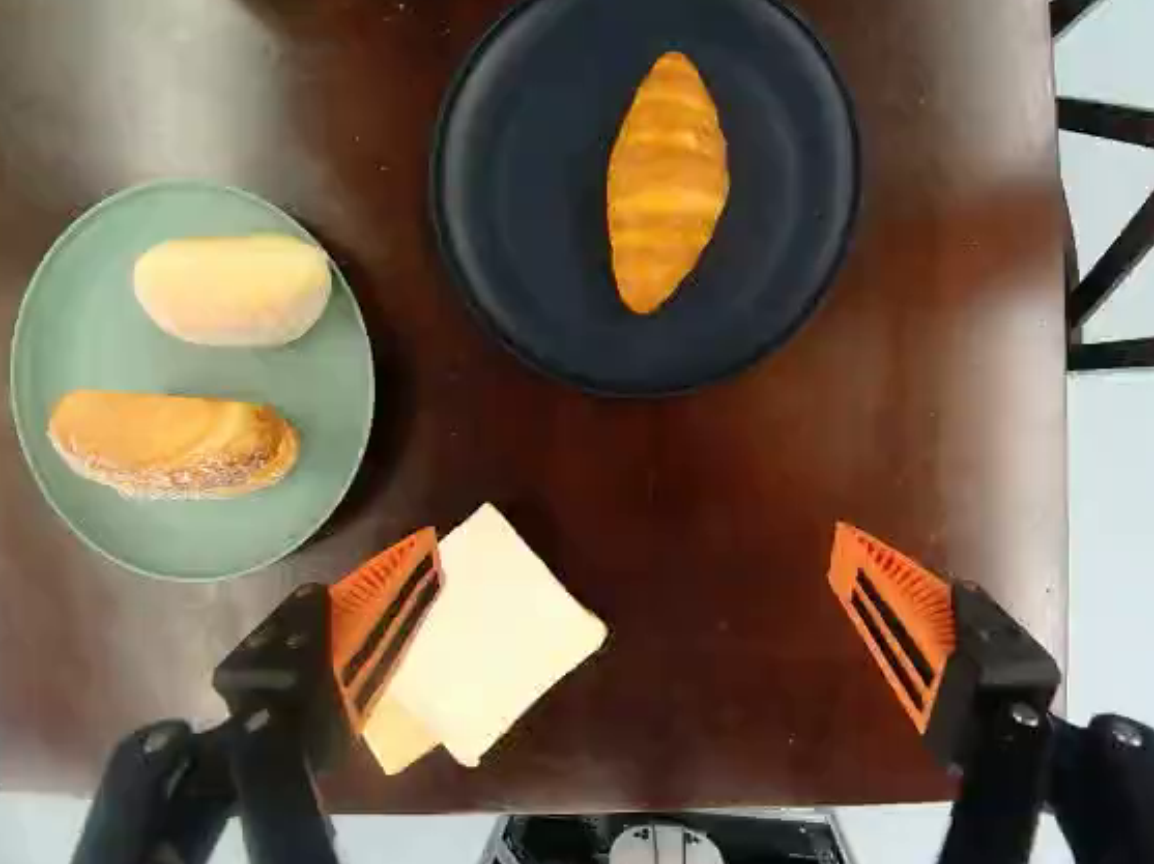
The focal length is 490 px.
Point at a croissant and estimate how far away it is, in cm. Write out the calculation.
Location: (670, 183)
Edges: (667, 54), (667, 299)
Apparent span = 299 - 54 = 245 px
Real span: about 13.4 cm
Depth = focal length * real span / apparent span = 490 * 13.4 / 245 = 26.8 cm
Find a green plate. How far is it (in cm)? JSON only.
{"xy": [108, 365], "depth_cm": 32.6}
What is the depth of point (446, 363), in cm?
32.1
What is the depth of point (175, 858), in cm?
8.9
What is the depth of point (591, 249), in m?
0.308
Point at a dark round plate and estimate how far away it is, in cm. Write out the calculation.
Location: (523, 266)
Edges: (473, 303), (823, 47)
Apparent span = sqrt((823 - 473)^2 + (303 - 47)^2) = 434 px
Real span: about 25.4 cm
Depth = focal length * real span / apparent span = 490 * 25.4 / 434 = 28.7 cm
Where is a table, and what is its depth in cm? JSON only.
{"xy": [782, 483], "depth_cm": 31.5}
